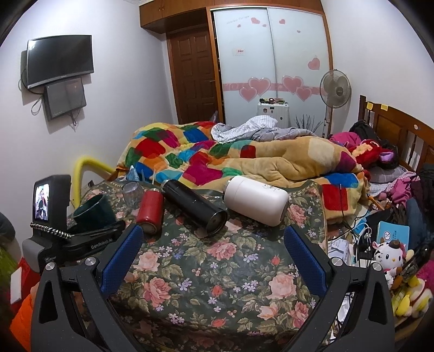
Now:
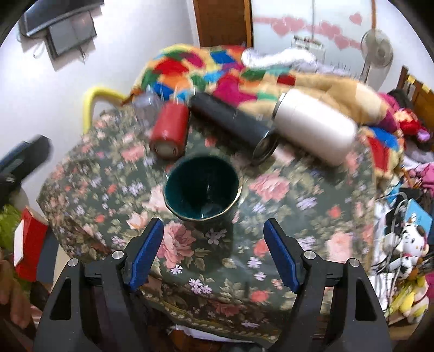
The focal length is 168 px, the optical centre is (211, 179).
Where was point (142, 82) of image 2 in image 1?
[126, 160]
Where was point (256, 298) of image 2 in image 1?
[216, 324]
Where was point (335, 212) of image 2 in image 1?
[276, 261]
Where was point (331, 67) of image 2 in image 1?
[287, 129]
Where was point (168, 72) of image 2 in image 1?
[147, 154]
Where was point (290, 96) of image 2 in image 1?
[233, 182]
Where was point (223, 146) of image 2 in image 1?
[189, 224]
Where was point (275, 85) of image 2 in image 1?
[238, 158]
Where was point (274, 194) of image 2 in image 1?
[225, 255]
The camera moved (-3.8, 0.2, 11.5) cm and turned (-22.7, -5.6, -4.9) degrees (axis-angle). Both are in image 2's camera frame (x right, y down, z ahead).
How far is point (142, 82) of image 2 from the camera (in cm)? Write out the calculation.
Same point in image 1: (126, 160)
Lens distortion: too large to triangulate
Depth ~ 70.7 cm
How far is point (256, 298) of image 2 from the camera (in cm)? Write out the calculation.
Same point in image 1: (216, 324)
Lens distortion: too large to triangulate
Depth ~ 15.5 cm
